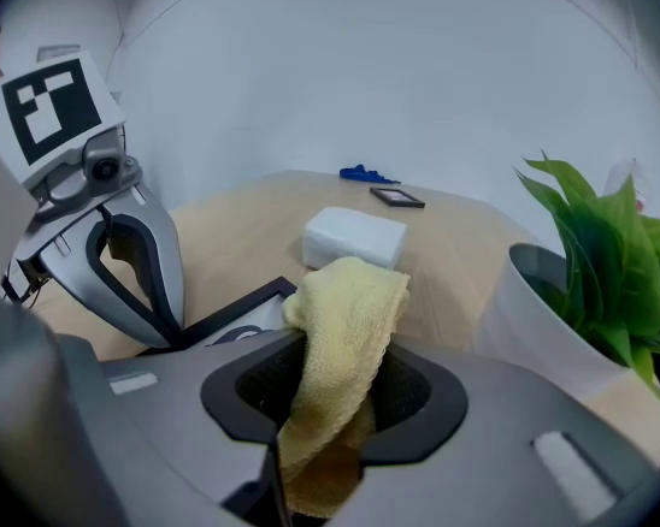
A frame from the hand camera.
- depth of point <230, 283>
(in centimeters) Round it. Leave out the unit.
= 19
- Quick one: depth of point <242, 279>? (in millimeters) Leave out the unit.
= 193
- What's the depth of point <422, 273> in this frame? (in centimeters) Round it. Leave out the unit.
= 22
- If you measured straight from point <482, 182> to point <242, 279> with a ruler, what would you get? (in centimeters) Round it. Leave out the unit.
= 99
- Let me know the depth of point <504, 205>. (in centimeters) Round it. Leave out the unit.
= 65
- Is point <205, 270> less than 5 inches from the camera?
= nope
